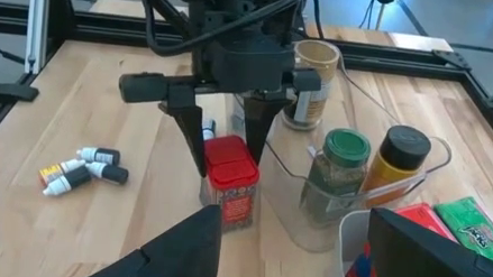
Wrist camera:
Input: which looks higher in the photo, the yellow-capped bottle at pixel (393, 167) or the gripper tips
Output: The yellow-capped bottle at pixel (393, 167)
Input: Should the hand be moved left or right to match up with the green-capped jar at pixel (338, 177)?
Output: Right
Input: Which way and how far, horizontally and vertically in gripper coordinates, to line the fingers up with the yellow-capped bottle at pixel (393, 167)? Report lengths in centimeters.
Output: Right by 11.3 cm / down by 8.2 cm
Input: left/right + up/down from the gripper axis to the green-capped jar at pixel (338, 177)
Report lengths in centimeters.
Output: Right by 5.6 cm / down by 8.7 cm
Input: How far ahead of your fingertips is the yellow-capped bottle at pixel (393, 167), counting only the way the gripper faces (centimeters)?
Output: Approximately 24.1 cm
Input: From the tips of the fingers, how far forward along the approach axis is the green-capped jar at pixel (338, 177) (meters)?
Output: Approximately 0.228 m
